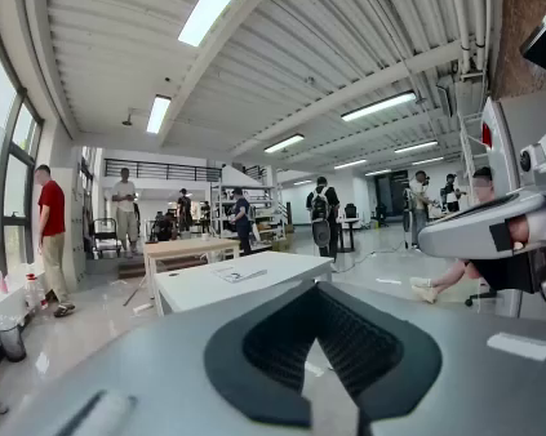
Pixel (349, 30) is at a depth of 135.7cm.
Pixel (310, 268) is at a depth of 94.6cm.
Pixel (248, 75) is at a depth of 221.2cm.
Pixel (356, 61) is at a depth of 182.4cm.
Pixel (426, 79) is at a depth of 193.0cm.
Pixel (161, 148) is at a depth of 432.2cm.
